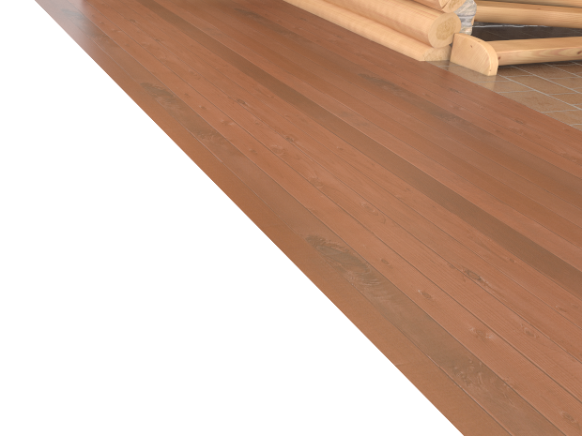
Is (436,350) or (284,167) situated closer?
(436,350)

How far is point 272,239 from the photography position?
406 centimetres

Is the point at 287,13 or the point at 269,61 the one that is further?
the point at 287,13

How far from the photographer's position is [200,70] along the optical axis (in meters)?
6.69

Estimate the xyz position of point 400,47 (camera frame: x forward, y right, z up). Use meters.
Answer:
(7.97, 1.05, 1.64)

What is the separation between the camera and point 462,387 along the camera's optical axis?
10.3 feet

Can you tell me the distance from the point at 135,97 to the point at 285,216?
2.09 m

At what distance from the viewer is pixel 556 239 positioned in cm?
442

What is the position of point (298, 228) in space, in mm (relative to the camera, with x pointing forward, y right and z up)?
(4203, 34, -51)

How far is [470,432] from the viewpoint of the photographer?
114 inches

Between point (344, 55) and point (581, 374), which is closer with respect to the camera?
point (581, 374)

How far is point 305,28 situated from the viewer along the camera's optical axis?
28.1 feet

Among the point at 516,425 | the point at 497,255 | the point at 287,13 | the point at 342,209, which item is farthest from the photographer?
the point at 287,13

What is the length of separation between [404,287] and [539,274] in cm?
72

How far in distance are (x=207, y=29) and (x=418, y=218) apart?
4316 mm

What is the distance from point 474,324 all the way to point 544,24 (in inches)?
225

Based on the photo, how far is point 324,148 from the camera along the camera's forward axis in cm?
531

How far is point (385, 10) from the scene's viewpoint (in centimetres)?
820

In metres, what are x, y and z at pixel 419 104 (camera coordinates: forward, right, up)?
(6.43, 0.98, 0.88)

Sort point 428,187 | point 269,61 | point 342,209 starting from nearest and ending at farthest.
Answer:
point 342,209 < point 428,187 < point 269,61

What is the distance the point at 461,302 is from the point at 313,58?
4166 millimetres

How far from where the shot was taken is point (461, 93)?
6.85 m

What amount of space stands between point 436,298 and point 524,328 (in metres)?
0.38
